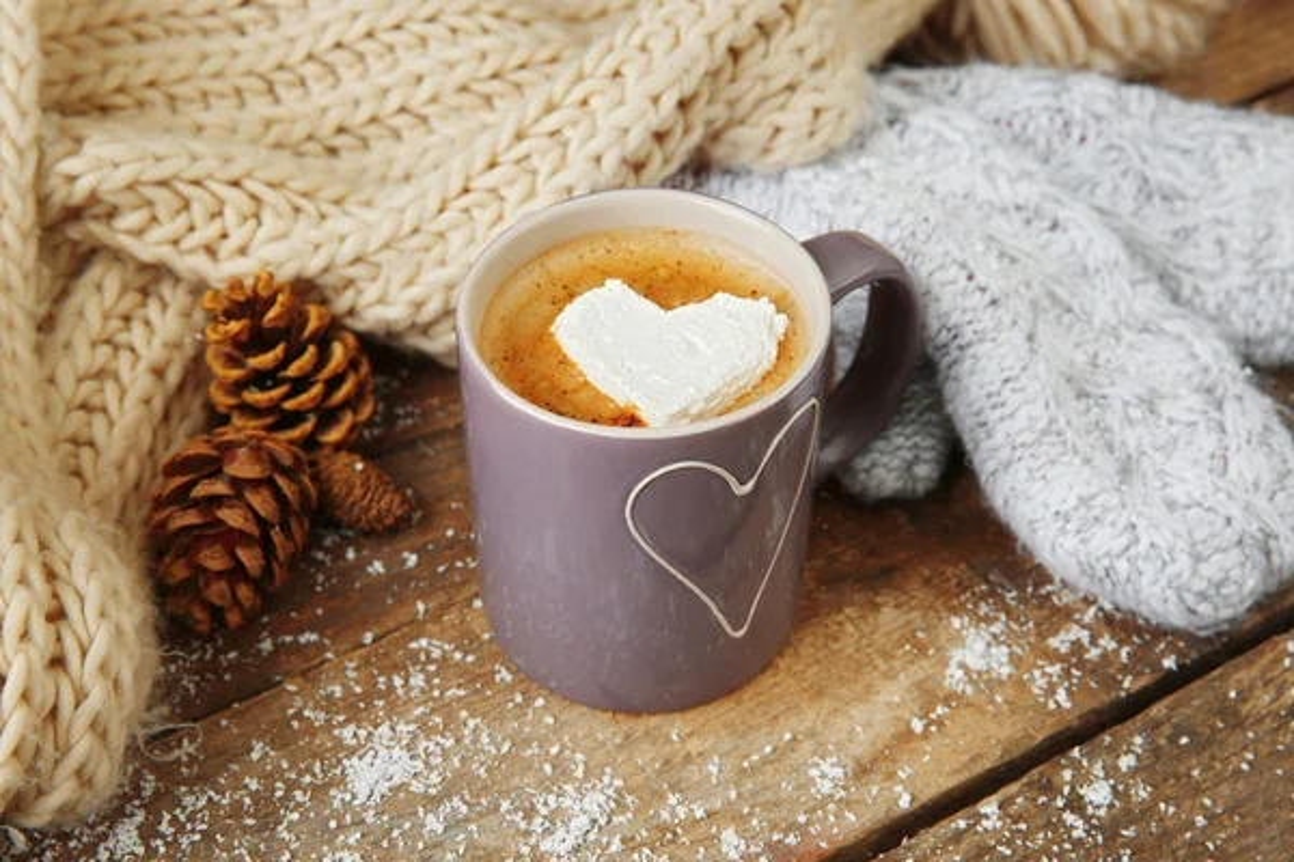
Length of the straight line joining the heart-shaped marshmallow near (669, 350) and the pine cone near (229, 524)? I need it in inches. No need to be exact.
About 5 inches
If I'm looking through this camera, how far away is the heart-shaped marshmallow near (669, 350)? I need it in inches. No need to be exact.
About 19 inches
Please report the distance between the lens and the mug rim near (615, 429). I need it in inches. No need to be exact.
About 18 inches
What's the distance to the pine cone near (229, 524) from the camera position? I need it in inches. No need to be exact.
About 21 inches
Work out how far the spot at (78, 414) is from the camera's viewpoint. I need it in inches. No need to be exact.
About 21 inches
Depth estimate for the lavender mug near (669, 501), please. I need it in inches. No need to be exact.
About 19 inches
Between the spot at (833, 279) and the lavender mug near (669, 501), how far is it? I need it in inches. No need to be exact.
About 3 inches
